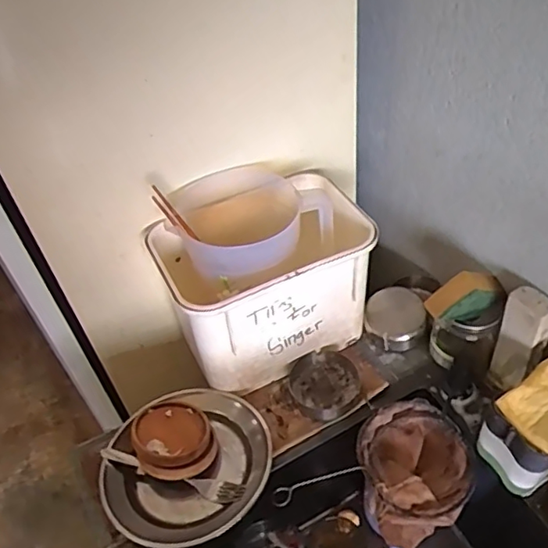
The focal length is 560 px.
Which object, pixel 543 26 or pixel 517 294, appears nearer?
pixel 543 26

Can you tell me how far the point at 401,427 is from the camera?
0.74 m

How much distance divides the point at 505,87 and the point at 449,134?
12.6 centimetres

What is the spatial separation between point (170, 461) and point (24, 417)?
1534mm

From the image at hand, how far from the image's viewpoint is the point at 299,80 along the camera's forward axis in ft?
2.54

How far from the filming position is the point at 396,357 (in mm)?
843

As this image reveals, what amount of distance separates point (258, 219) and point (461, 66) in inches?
13.86

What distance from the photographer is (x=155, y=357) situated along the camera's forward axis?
134.9cm

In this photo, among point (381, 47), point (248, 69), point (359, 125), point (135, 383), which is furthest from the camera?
point (135, 383)

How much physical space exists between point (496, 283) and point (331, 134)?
0.34 meters

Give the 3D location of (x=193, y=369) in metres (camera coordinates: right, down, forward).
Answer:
(-0.192, 0.228, 1.339)

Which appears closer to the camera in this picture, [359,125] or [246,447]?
[246,447]

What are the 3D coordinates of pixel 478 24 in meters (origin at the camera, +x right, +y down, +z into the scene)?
(0.234, -0.286, 0.632)

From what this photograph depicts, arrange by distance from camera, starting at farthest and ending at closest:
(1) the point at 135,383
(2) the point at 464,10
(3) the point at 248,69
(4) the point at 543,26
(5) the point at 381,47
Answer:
1. (1) the point at 135,383
2. (5) the point at 381,47
3. (3) the point at 248,69
4. (2) the point at 464,10
5. (4) the point at 543,26

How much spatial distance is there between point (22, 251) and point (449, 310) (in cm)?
57.1

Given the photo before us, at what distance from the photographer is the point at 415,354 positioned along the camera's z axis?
2.765ft

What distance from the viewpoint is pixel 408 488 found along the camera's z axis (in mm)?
664

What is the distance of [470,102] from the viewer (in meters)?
0.68

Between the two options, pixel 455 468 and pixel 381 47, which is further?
pixel 381 47

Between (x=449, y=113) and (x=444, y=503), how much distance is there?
1.611 ft

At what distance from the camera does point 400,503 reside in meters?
0.66

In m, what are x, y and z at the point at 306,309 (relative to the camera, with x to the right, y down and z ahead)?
(0.044, 0.048, 0.742)

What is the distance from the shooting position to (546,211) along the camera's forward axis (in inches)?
25.00
